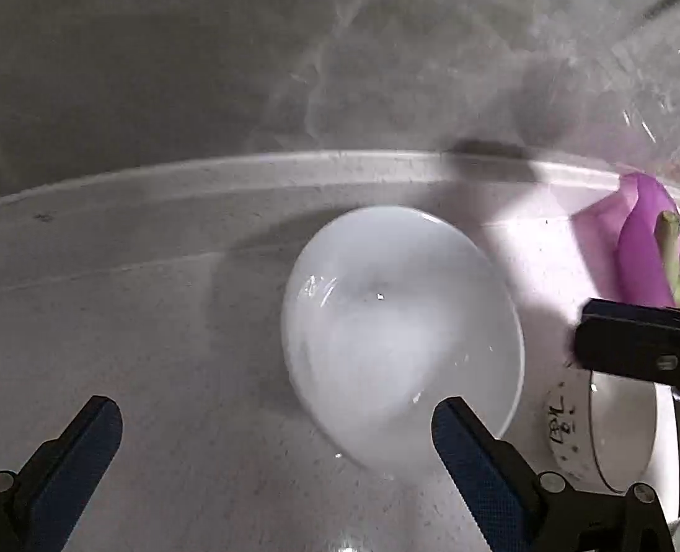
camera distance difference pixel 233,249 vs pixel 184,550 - 6.3 centimetres
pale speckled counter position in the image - 164,360
